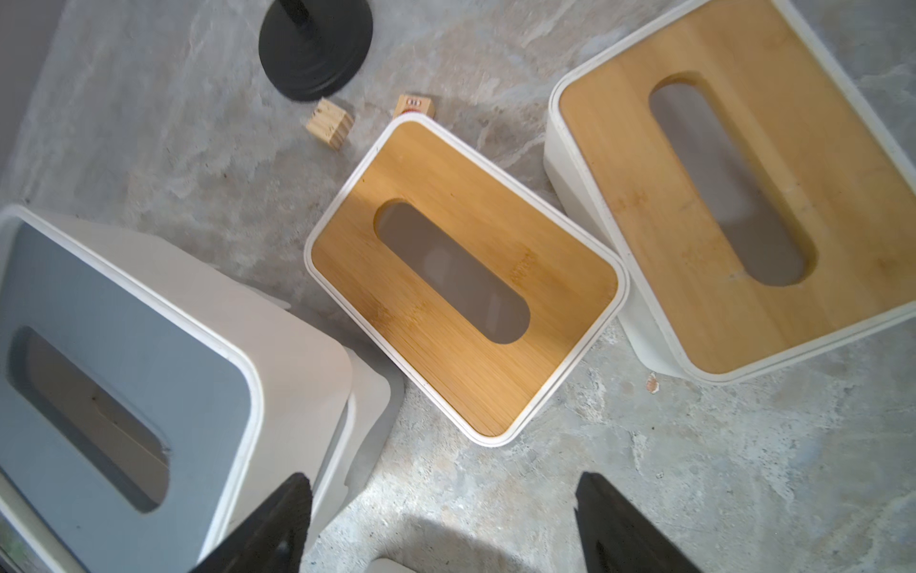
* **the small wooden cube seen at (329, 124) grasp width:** 1.4 inches
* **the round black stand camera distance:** 11.9 inches
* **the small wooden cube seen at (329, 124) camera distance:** 11.3 inches
